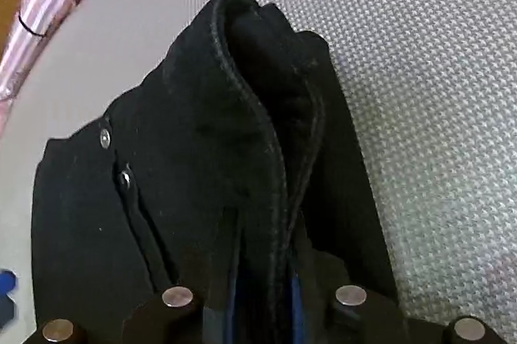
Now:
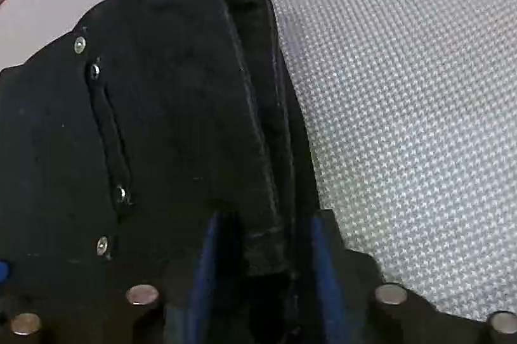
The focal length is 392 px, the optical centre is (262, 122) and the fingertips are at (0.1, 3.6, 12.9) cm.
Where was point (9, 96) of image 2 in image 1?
[47, 178]
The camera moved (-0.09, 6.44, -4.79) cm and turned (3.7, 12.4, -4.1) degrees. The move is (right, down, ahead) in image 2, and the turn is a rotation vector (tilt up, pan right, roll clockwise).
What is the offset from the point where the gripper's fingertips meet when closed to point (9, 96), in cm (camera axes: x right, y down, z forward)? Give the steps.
Same point in image 1: (47, 178)
Lens distortion: too large to triangulate
Depth by eye ≈ 24.3 cm
Right of the camera ≈ -18.5 cm
Down from the camera ≈ -1.9 cm
From the fingertips = (right, down, depth) - fingertips = (-18.5, -1.9, 24.3) - (0.1, 3.6, 12.9) = (-18.6, -5.5, 11.4) cm
Would the fingertips close on that exact spot? no
